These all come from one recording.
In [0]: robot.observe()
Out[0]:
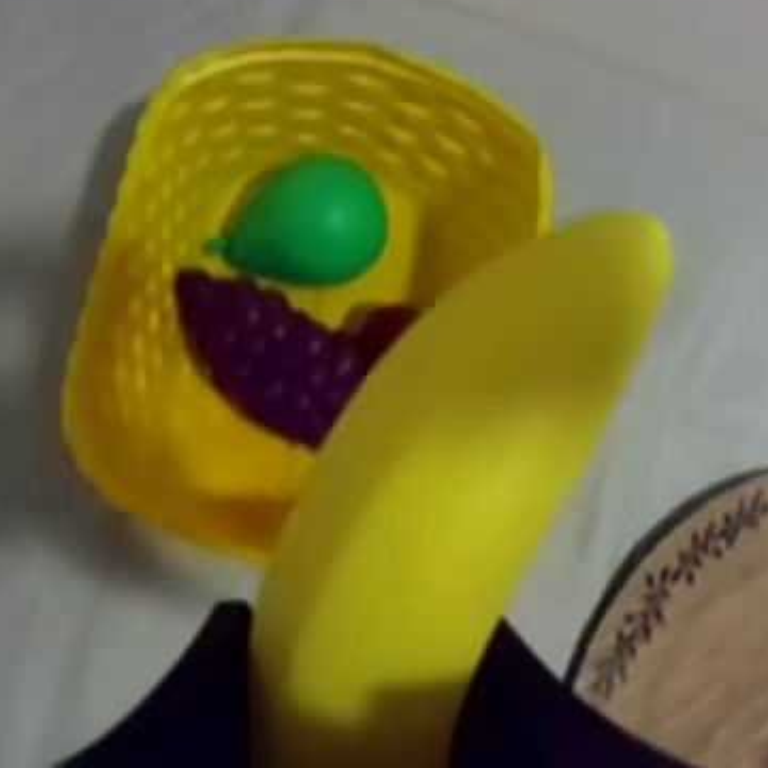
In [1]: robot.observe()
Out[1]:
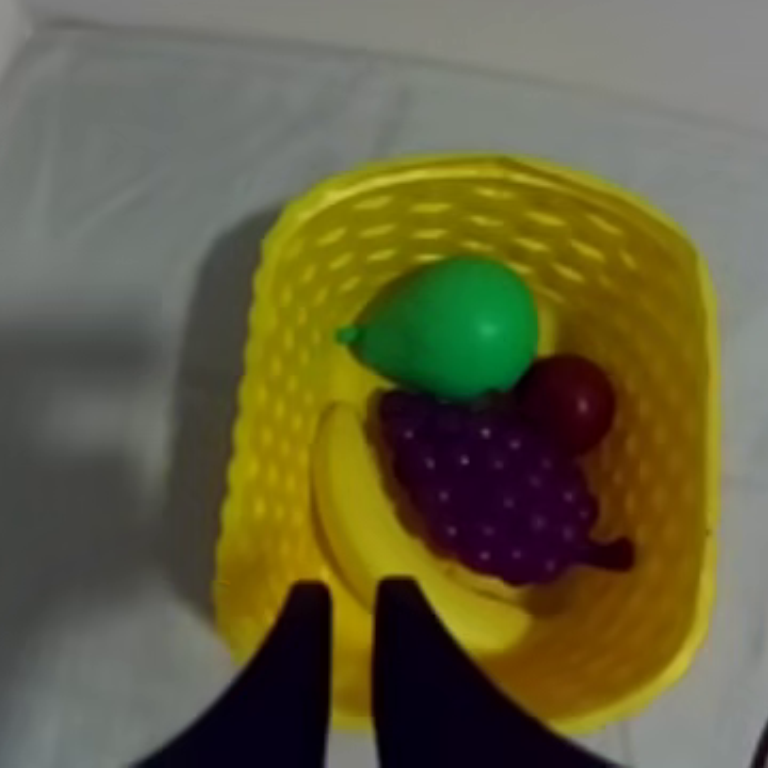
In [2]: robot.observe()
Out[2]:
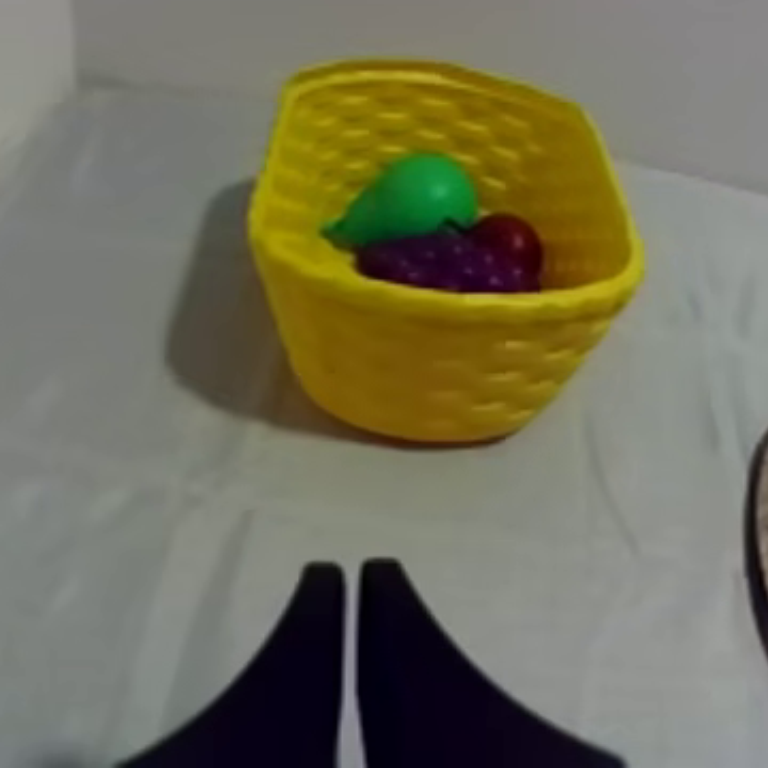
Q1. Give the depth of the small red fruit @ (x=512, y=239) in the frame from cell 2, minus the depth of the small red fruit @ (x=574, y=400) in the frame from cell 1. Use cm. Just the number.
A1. 9.9

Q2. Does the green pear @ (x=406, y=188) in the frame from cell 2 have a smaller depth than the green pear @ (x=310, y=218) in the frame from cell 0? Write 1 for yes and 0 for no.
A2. 0

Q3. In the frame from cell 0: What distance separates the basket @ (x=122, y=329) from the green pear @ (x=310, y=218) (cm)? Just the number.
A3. 11.2

